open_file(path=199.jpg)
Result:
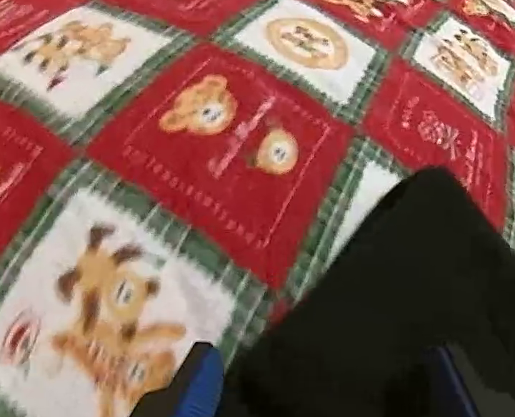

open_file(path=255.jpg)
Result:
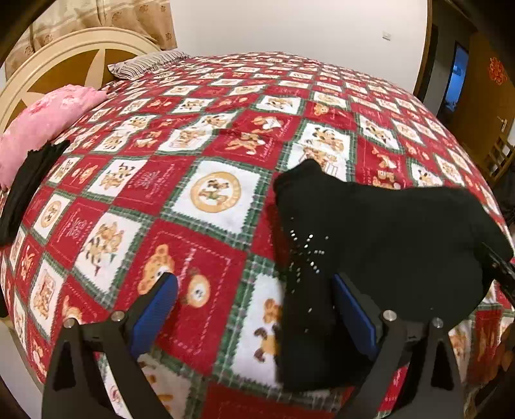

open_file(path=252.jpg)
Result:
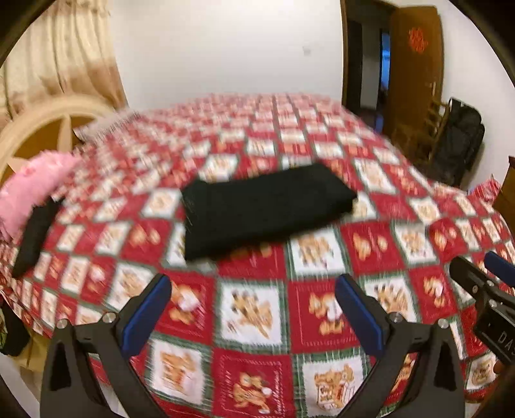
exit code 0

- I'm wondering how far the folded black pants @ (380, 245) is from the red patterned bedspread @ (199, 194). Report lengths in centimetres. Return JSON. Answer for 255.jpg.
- {"result_cm": 15.7}
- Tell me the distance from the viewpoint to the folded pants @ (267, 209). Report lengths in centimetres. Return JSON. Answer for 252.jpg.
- {"result_cm": 28.8}
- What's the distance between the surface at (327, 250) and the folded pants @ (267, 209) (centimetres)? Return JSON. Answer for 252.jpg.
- {"result_cm": 10.5}
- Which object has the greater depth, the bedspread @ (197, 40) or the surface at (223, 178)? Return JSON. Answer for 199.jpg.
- {"result": "bedspread @ (197, 40)"}
